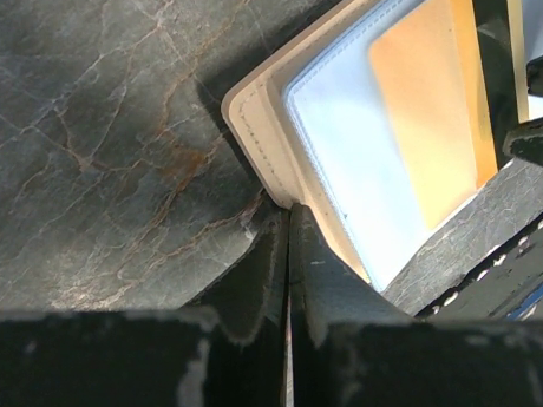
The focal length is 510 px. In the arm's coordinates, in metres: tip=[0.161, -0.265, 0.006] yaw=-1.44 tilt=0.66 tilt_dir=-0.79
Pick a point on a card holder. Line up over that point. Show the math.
Card holder: pixel (341, 146)
Spot straight below the gripper: (283, 212)
Gap right in the image ≈ 0.012 m
Gap up in the image ≈ 0.024 m
Image right, in the arm's axes = (cos(yaw), sin(yaw)) = (cos(-1.44), sin(-1.44)) = (0.130, -0.991)
Image up, in the arm's axes = (-sin(yaw), cos(yaw)) = (0.991, 0.130)
Move = gap right * image right + gap up * image up = 0.012 * (0.130, -0.991) + 0.024 * (0.991, 0.130) = (0.025, -0.009) m
New position = tip + move = (0.161, -0.265) + (0.025, -0.009) = (0.186, -0.274) m
Distance to move = sqrt(0.025^2 + (-0.009)^2) = 0.027 m
Lined up to begin with (within 0.02 m)? 0.027 >= 0.02, so no
